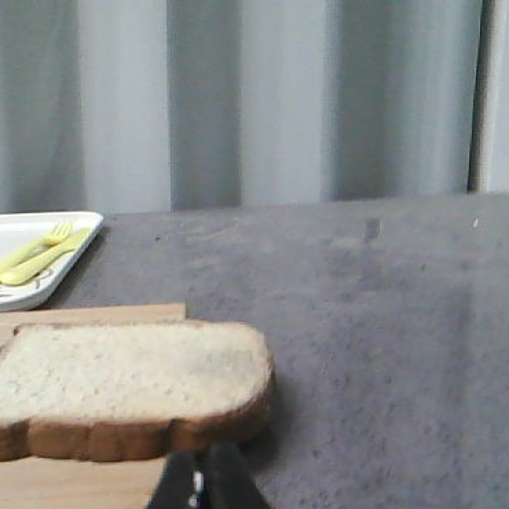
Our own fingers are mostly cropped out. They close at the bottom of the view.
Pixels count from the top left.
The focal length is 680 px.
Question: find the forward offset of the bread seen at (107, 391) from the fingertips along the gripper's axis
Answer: 166 millimetres

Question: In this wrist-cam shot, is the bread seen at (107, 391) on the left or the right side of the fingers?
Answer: left

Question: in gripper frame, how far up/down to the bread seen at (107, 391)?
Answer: down 64 millimetres

